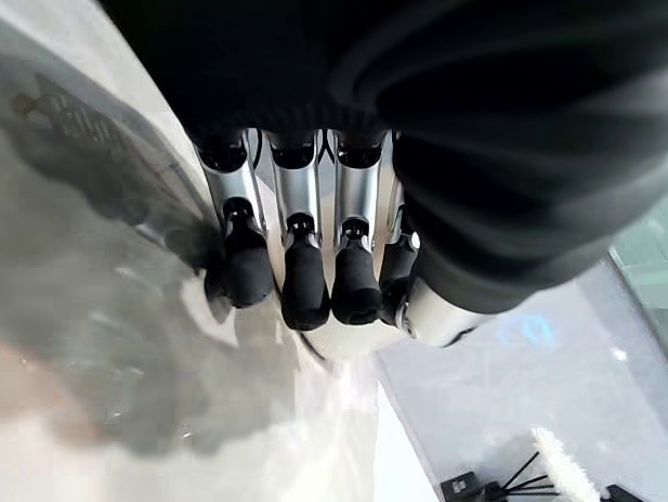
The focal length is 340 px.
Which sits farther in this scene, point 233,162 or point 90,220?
point 233,162

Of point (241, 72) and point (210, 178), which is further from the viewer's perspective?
point (210, 178)

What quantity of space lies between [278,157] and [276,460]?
0.10m

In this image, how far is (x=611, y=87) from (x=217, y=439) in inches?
3.51

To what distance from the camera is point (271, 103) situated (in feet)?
0.24

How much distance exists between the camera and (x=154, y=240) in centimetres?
8.3

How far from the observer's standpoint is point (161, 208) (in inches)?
3.63

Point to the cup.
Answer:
[348, 338]

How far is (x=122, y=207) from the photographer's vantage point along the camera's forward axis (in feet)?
0.26

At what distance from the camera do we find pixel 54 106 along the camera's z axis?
0.07 meters

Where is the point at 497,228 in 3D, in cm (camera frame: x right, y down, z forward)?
(2.9, -0.4, 6.0)

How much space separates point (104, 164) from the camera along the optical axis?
0.08 metres

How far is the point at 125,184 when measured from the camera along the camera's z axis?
0.270 ft

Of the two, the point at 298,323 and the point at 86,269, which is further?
the point at 298,323

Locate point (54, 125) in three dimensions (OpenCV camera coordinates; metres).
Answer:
(-0.057, -0.025, 0.071)

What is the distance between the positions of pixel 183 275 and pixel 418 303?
6.9cm

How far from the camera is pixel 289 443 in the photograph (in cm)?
9.9

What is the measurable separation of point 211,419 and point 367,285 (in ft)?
0.23
